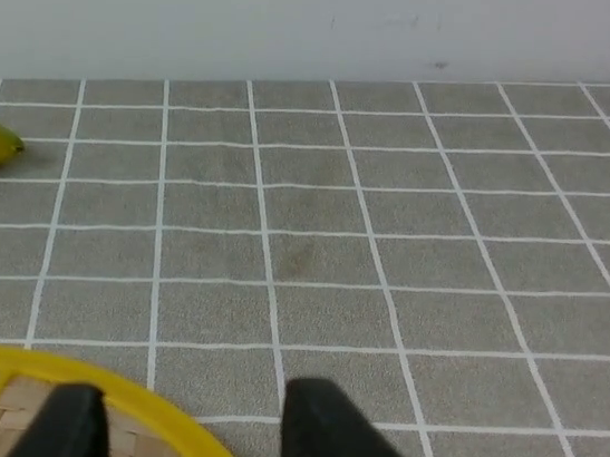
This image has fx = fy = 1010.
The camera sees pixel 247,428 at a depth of 34.2 cm.
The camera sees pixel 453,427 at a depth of 35.1 cm.
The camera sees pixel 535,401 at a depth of 36.5 cm.
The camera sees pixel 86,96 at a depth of 54.7 cm.
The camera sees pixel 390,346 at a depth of 38.5 cm.
